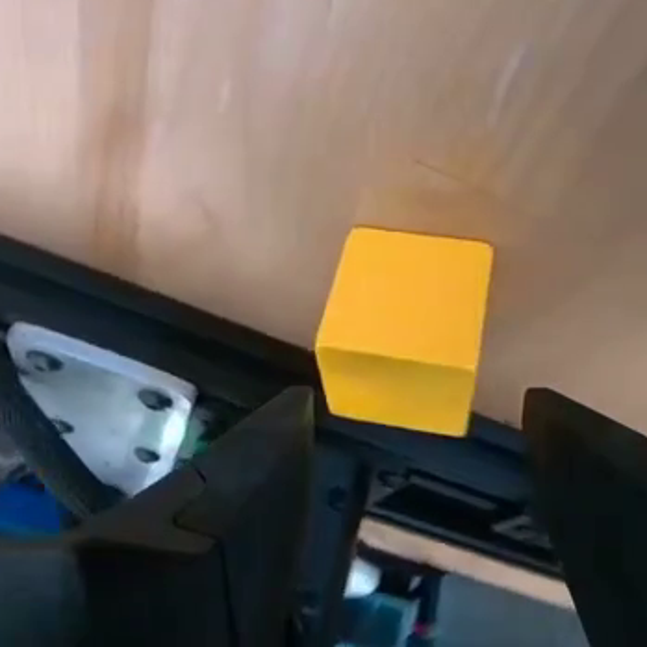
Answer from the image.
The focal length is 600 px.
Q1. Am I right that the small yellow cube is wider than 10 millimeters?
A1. yes

